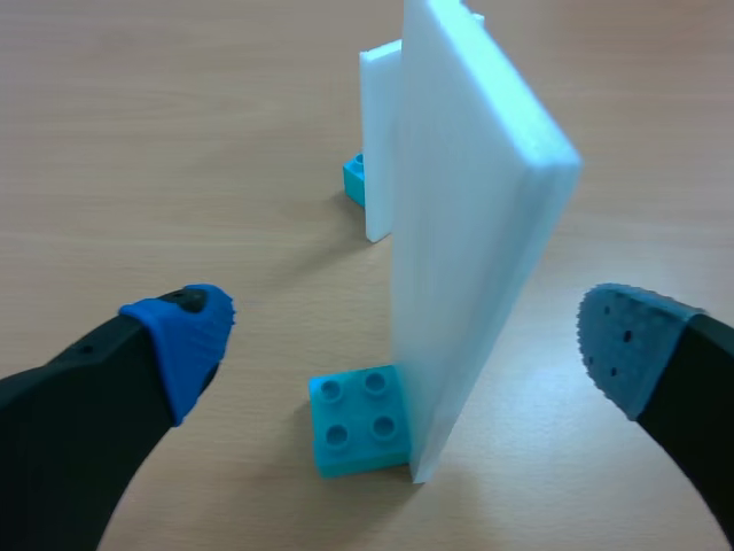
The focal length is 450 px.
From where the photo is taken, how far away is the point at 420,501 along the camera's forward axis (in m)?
0.167

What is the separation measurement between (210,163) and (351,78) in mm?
121

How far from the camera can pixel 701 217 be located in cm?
24.9

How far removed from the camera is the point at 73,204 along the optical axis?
24.8cm

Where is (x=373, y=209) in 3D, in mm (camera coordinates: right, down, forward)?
(1, -34, 210)

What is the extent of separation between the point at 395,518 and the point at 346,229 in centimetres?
14.0

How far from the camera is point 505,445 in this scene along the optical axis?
0.179 m

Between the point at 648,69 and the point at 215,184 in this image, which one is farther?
the point at 648,69

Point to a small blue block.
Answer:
(358, 424)

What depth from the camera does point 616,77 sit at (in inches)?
12.80

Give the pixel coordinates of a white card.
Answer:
(470, 219)

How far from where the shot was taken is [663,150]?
0.280m

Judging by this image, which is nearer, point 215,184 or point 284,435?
point 284,435

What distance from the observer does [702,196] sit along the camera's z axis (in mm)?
258

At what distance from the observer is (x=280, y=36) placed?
0.350 m

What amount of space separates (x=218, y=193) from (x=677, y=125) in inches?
11.65

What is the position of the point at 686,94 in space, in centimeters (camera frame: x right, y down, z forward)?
(22.2, -13.3, 31.4)

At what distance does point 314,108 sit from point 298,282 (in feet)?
0.454

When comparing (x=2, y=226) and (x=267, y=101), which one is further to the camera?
(x=267, y=101)
